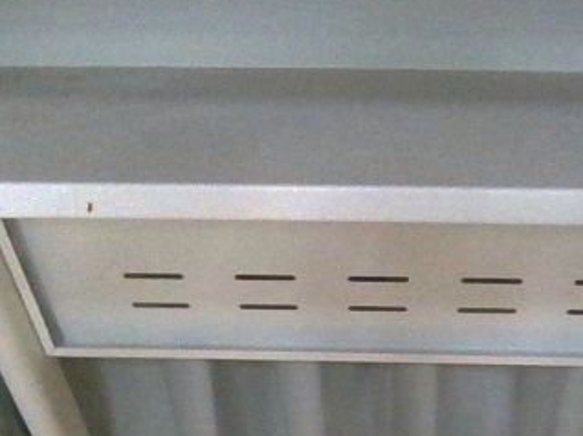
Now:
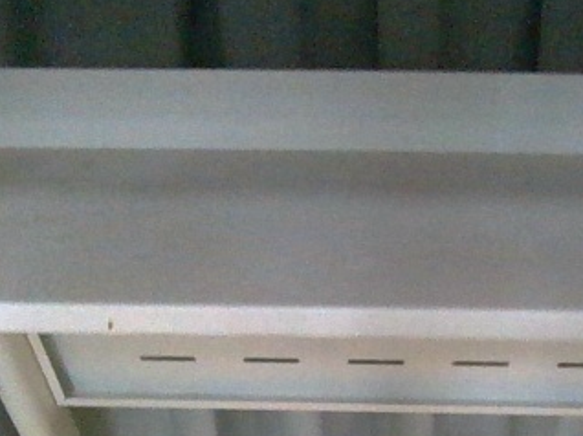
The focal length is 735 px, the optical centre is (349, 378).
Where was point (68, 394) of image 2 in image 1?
[57, 343]
